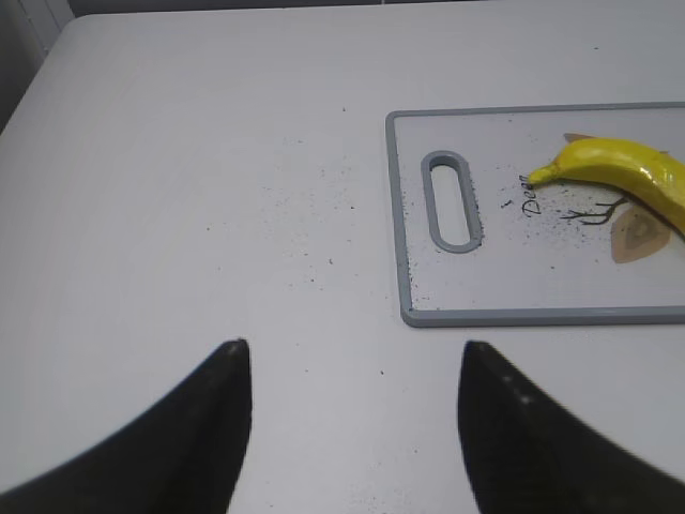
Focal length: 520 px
Find the depth of the board at (398, 213). Answer: 42.6 cm.
What depth does the camera see pixel (594, 405) at? Answer: 32.9 cm.
Which is nearer to the camera, would you say: pixel (515, 147) or pixel (319, 457)? Answer: Pixel (319, 457).
